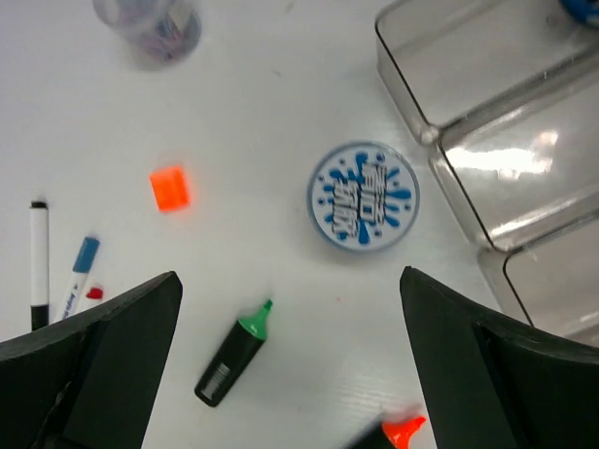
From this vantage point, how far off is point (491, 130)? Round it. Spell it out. twenty-seven centimetres
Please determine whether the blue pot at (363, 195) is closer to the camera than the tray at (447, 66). yes
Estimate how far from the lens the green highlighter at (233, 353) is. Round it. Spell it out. twenty-nine centimetres
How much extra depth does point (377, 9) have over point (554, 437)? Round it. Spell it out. twenty-three centimetres
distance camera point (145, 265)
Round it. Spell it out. thirty-two centimetres
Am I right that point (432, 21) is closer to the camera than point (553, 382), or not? no
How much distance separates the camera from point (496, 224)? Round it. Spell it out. twenty-seven centimetres
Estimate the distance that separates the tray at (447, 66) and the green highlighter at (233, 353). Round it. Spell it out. twenty-six centimetres
